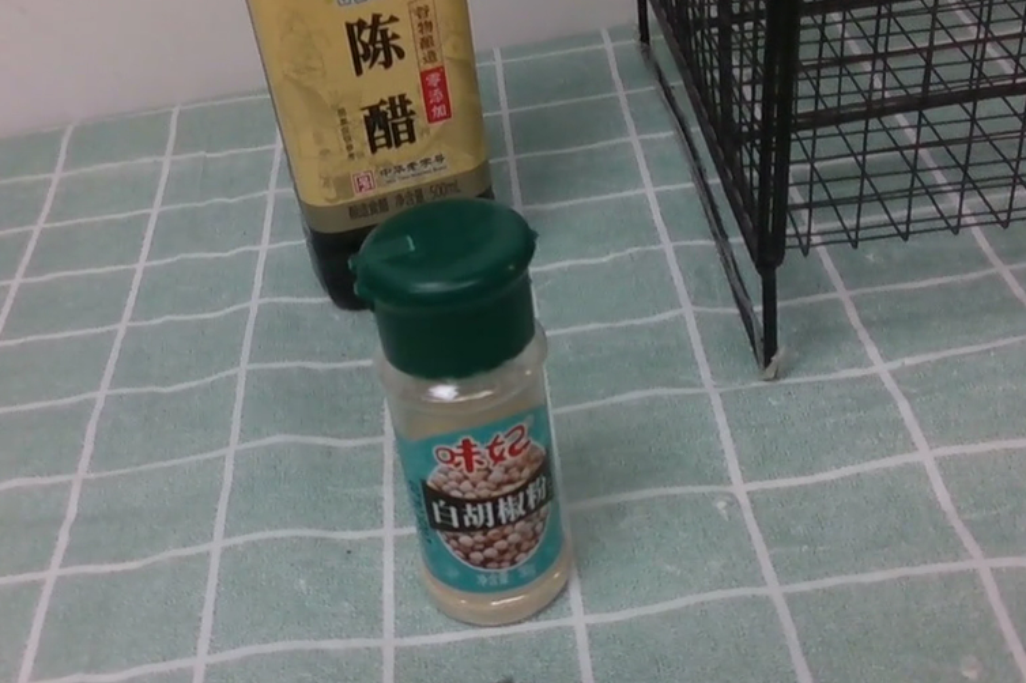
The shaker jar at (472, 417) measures 0.04 m across.
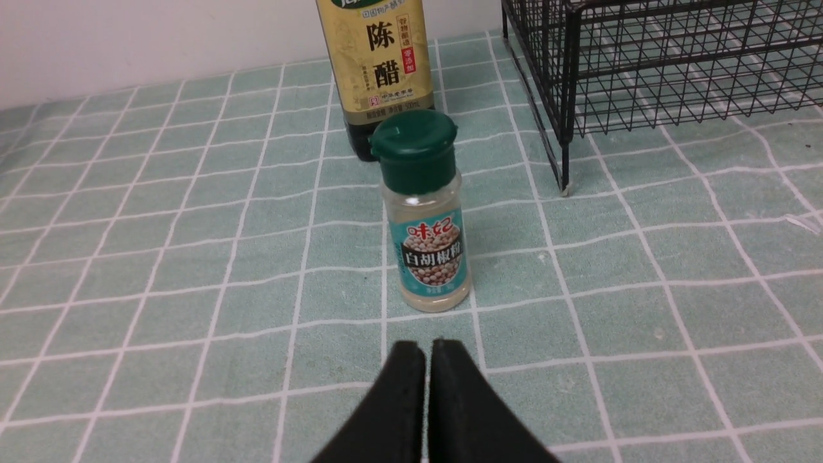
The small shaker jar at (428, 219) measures 0.03 m across.
